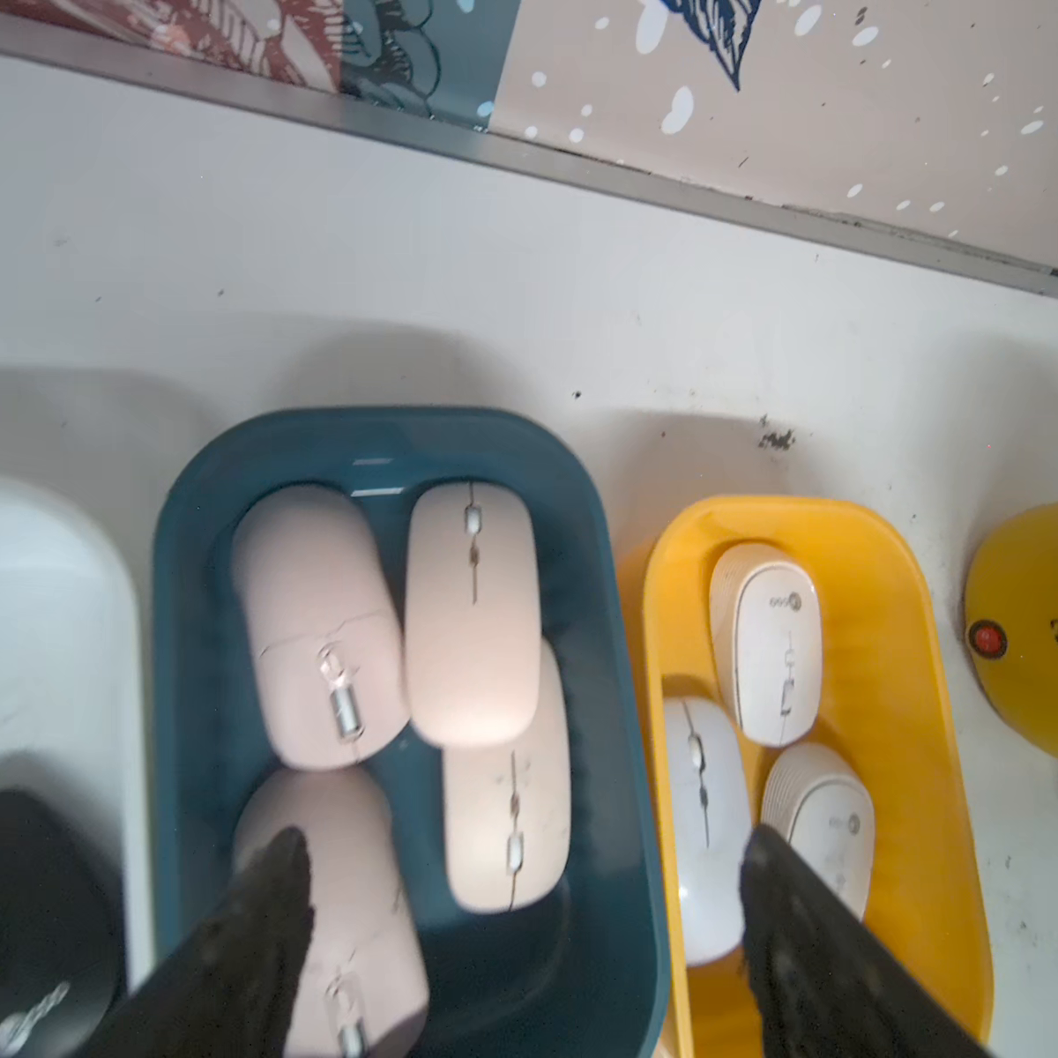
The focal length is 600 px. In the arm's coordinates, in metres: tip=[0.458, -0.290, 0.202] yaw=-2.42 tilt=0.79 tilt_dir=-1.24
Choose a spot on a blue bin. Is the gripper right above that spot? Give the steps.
Blue bin: at (552, 975)
Spot straight below the gripper: (381, 747)
Error right in the image ≈ 0.080 m
Error up in the image ≈ -0.092 m
Image right, in the arm's axes = (cos(yaw), sin(yaw)) = (cos(-2.42), sin(-2.42)) = (-0.751, -0.661)
Image up, in the arm's axes = (-sin(yaw), cos(yaw)) = (0.661, -0.751)
Move = error right · image right + error up · image up = 0.080 · (-0.751, -0.661) + (-0.092) · (0.661, -0.751) = (-0.121, 0.016) m
Goal = tip + move = (0.458, -0.290) + (-0.121, 0.016) = (0.337, -0.274) m
Length of the move = √((-0.121)² + 0.016²) = 0.122 m
Lined up (within 0.02 m)? 0.122 ≥ 0.02, so no
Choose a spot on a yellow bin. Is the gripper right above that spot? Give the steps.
Yellow bin: at (887, 721)
Spot straight below the gripper: (381, 747)
Error right in the image ≈ 0.258 m
Error up in the image ≈ 0.004 m
Image right, in the arm's axes = (cos(yaw), sin(yaw)) = (cos(-2.42), sin(-2.42)) = (-0.751, -0.661)
Image up, in the arm's axes = (-sin(yaw), cos(yaw)) = (0.661, -0.751)
Move = error right · image right + error up · image up = 0.258 · (-0.751, -0.661) + 0.004 · (0.661, -0.751) = (-0.191, -0.174) m
Goal = tip + move = (0.458, -0.290) + (-0.191, -0.174) = (0.267, -0.464) m
Length of the move = √((-0.191)² + (-0.174)²) = 0.258 m
Lined up (within 0.02 m)? 0.258 ≥ 0.02, so no
